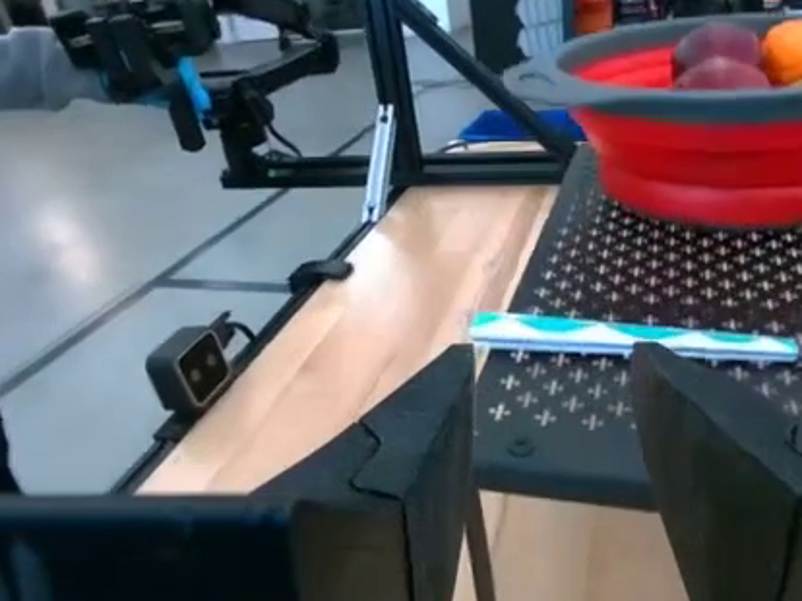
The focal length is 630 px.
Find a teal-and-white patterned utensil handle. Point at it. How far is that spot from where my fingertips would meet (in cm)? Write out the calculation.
Where the fingertips would meet: pixel (552, 368), depth ≈ 10.9 cm
Teal-and-white patterned utensil handle: pixel (502, 332), depth ≈ 24.0 cm
Ahead = object depth − fingertip depth = 24.0 − 10.9 = 13.1 cm
Right of the fingertips ≈ -0.6 cm
Down from the fingertips ≈ 0.9 cm
Total distance = √(ahead² + right² + down²) = √(13.1² + (-0.6)² + 0.9²) = 13.1 cm
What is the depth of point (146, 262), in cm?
271.4
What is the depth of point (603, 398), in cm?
21.7
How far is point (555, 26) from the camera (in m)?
2.626
